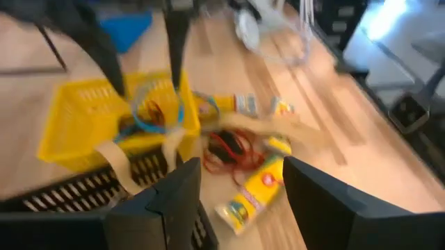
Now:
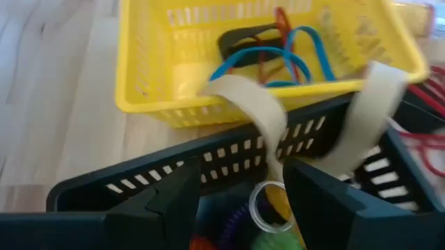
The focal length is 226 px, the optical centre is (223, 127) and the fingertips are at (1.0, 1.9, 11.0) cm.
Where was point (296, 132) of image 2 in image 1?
[143, 167]
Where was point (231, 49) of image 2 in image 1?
[123, 125]
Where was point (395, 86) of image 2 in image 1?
[178, 138]
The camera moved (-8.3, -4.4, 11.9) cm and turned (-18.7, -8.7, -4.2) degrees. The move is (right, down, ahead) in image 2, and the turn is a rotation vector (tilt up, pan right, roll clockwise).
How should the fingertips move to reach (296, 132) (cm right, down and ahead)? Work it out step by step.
In image 1: (143, 167)
Lens distortion: small
Without the rotation = (143, 167) rotated by (18.7, 8.7, 4.2) degrees = (180, 88)
Parallax in x = 180 - 296 = -116 px
Pixels from centre = 180 - 223 = -43 px
Depth = (focal length * move right - pixels from centre * move ahead) / parallax = (226 * (-8.3) - (-43) * 11.9) / (-116) = (-1875.8 - (-511.7)) / (-116) = -1364.1 / (-116) = 11.8 cm
Right of the camera = (x - centre x) * depth / focal length = (296 - 223) * 11.8 / 226 = 3.8 cm
Down from the camera = (y - centre y) * depth / focal length = (132 - 127) * 11.8 / 226 = 0.3 cm
From the fingertips = (right, down, depth) - fingertips = (3.8, 0.3, 11.8) - (1.0, 1.9, 11.0) = (2.8, -1.6, 0.8) cm
Would the fingertips close on that exact spot? maybe
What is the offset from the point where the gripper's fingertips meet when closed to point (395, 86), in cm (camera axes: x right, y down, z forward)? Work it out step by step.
In image 1: (178, 138)
Lens distortion: small
Without the rotation = (178, 138) rotated by (18.7, 8.7, 4.2) degrees = (214, 61)
Parallax in x = 214 - 395 = -181 px
Pixels from centre = 214 - 223 = -9 px
Depth = (focal length * move right - pixels from centre * move ahead) / parallax = (226 * (-8.3) - (-9) * 11.9) / (-181) = (-1875.8 - (-107.1)) / (-181) = -1768.7 / (-181) = 9.8 cm
Right of the camera ~ 7.6 cm
Down from the camera ~ -1.8 cm
From the fingertips = (right, down, depth) - fingertips = (7.6, -1.8, 9.8) - (1.0, 1.9, 11.0) = (6.6, -3.7, -1.2) cm
Would the fingertips close on that exact spot? no
